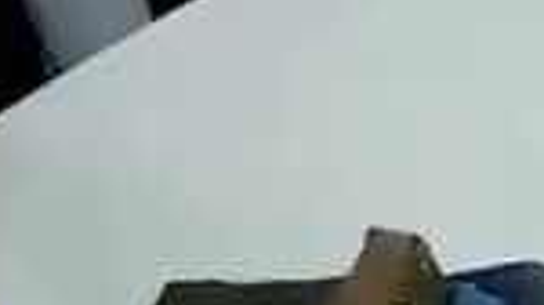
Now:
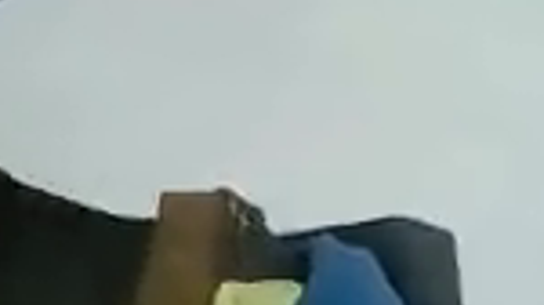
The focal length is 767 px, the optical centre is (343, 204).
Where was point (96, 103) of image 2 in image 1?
[206, 153]
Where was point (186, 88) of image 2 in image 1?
[291, 142]
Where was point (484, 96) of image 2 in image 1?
out of view
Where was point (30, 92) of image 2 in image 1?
[142, 141]
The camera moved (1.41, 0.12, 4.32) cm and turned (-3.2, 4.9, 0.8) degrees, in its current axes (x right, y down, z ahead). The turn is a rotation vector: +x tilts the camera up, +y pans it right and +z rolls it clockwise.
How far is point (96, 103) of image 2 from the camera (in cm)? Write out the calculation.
Match in image 1: (206, 153)
Lens distortion: too large to triangulate
Depth ≈ 40.0 cm
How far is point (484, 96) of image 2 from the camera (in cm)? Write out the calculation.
Match in image 1: out of view, so can't triangulate
Depth ≈ 35.3 cm
